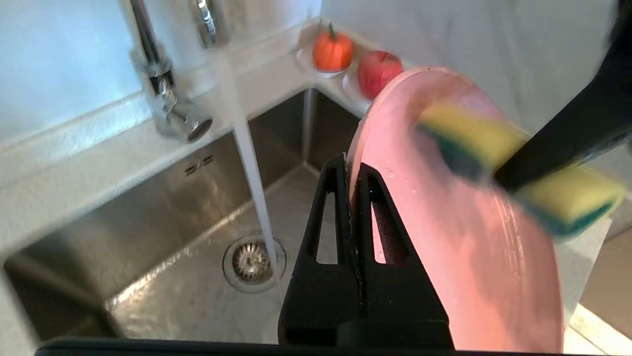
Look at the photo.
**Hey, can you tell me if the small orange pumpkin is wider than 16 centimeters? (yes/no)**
no

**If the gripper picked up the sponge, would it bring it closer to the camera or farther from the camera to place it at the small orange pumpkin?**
farther

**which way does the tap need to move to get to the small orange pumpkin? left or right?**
right

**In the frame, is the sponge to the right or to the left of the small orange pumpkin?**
right

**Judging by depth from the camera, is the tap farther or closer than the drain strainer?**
closer

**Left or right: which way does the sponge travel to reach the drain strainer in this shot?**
left

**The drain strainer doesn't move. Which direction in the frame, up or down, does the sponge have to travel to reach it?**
down

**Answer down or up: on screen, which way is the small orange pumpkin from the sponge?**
up

